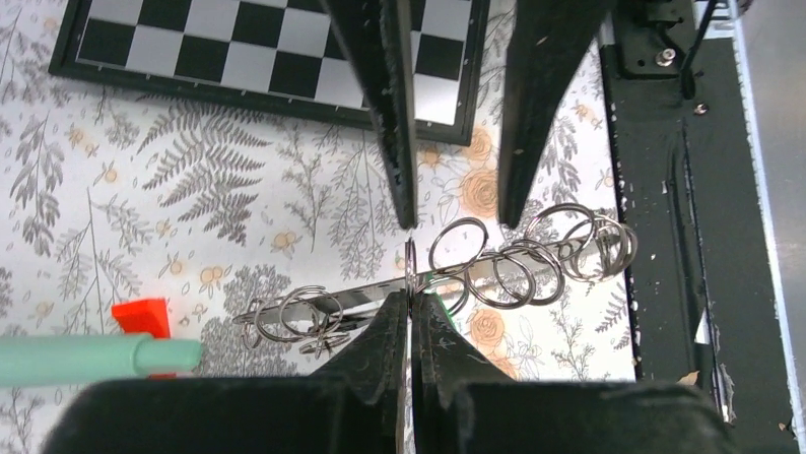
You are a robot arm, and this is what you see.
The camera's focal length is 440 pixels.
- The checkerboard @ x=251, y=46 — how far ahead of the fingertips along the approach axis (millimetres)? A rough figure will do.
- 250 mm.
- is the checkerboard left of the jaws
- Yes.
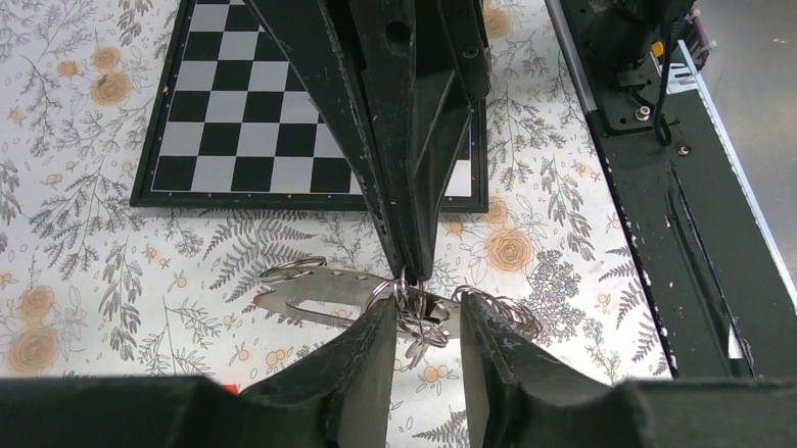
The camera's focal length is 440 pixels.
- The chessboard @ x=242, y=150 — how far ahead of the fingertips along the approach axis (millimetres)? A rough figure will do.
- 246 mm.
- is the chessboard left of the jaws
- Yes.
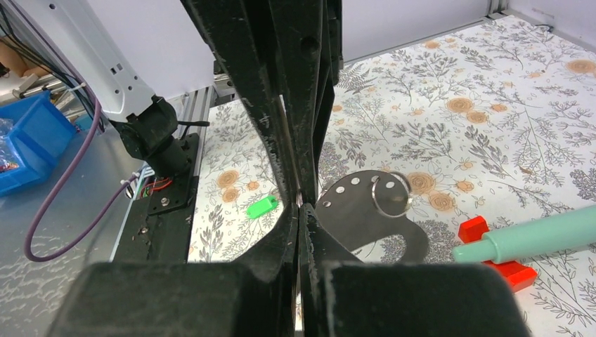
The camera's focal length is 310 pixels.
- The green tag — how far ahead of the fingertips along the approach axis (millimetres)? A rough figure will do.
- 168 mm.
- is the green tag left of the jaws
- Yes.
